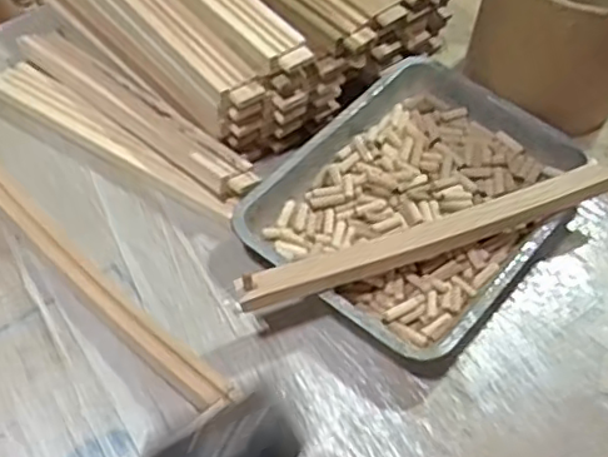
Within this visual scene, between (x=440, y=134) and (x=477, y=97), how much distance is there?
0.073m

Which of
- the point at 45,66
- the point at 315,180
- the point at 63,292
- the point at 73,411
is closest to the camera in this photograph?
the point at 73,411

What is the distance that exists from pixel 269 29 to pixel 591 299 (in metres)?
0.485

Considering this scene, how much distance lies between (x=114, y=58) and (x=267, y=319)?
1.469 ft

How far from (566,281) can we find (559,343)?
85 mm

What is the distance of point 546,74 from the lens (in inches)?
36.22

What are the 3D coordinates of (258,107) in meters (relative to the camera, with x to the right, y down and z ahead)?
(-0.055, -0.141, 0.893)

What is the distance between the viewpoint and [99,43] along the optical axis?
1037 millimetres

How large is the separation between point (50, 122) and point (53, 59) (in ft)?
0.363

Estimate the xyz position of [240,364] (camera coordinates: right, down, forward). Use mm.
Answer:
(-68, 148, 777)

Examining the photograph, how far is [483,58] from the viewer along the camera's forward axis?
982 mm

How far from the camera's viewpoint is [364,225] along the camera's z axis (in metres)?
0.876

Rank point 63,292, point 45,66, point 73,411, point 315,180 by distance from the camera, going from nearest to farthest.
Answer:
1. point 73,411
2. point 63,292
3. point 315,180
4. point 45,66

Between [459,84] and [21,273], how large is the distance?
59.7 centimetres

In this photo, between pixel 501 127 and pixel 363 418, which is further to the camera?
pixel 501 127

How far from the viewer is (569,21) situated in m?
0.845

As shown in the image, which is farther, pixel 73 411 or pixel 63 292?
pixel 63 292

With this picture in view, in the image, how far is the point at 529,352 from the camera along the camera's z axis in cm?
80.7

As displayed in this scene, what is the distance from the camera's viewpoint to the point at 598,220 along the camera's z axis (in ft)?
3.017

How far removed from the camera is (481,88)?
3.210ft

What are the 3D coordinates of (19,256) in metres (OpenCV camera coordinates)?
(-0.332, 0.033, 0.848)

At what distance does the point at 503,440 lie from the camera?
2.439 feet

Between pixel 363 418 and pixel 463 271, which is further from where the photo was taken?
pixel 463 271
